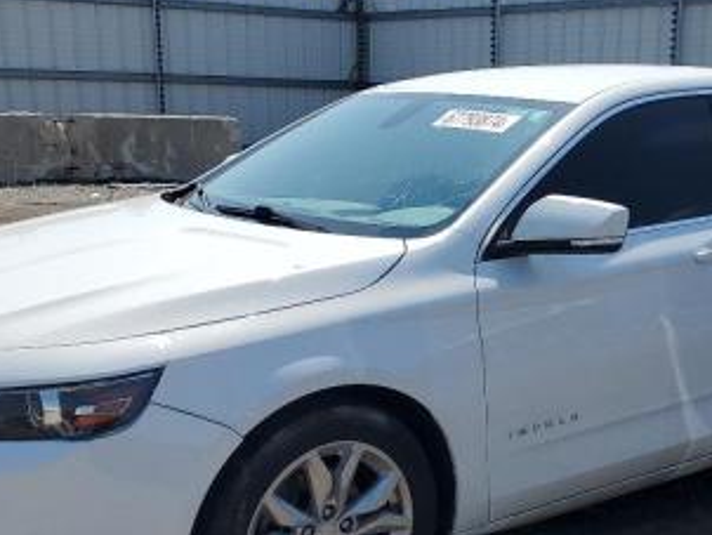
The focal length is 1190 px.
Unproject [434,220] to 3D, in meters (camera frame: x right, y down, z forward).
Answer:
(0.24, -0.14, 3.66)

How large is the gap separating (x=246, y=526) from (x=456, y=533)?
779 millimetres

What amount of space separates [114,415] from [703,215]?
7.40 ft

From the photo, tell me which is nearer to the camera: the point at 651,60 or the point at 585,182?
the point at 585,182

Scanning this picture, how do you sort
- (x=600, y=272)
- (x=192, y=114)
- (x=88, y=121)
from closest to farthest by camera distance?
(x=600, y=272) → (x=88, y=121) → (x=192, y=114)

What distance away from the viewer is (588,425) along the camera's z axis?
3.77 meters

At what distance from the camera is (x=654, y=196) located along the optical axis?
13.4 ft

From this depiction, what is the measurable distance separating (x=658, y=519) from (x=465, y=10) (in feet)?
50.4

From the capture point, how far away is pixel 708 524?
14.6 ft

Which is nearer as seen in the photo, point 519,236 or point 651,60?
point 519,236

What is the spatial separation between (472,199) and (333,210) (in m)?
0.47

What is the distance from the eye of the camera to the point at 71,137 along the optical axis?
16.0m

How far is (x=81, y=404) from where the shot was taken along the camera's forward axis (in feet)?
9.67

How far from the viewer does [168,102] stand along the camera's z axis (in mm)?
19554

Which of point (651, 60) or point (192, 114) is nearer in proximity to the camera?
point (651, 60)

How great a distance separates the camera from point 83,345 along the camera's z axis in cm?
302

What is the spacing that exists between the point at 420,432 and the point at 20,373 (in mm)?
1149

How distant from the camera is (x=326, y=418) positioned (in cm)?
320

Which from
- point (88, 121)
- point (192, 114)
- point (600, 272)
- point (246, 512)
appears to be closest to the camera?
point (246, 512)

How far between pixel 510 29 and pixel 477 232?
1525cm

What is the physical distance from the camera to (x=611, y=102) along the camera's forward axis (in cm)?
408

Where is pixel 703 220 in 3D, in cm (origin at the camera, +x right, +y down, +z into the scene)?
(122, -17, 415)

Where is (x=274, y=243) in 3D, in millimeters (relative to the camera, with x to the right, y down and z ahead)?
(-242, -69, 3614)
